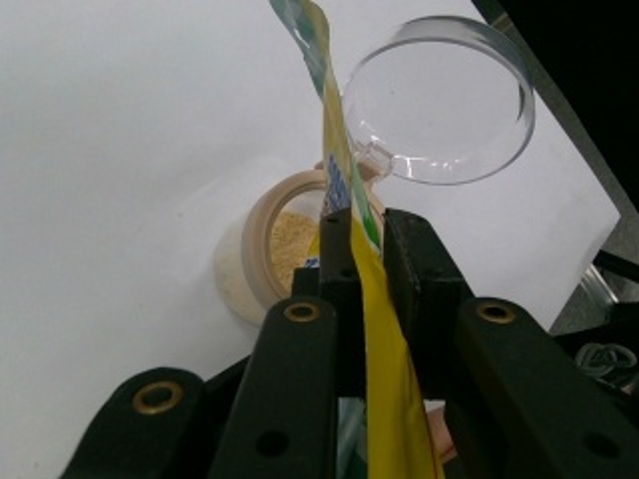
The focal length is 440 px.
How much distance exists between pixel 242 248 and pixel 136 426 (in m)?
0.150

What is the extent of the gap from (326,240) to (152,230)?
19.7 cm

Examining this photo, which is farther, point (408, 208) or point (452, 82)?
point (408, 208)

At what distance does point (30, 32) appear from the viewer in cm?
25.8

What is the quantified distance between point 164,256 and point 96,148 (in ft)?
0.250

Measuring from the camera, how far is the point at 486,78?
16.5 centimetres

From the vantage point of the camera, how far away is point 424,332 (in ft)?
0.272

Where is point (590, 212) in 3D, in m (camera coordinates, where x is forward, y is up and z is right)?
(0.423, 0.027, 0.269)

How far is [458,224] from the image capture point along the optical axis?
1.176ft

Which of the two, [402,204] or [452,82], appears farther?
[402,204]

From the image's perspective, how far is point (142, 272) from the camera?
10.28 inches

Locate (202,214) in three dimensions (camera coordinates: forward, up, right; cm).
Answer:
(28.0, 1.6, -7.5)

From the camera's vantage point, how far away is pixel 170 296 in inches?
10.44

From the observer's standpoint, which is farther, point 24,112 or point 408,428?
point 24,112

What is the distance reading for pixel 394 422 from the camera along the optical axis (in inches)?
2.82

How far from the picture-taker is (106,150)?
264mm

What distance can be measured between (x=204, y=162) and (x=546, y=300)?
1.028 feet
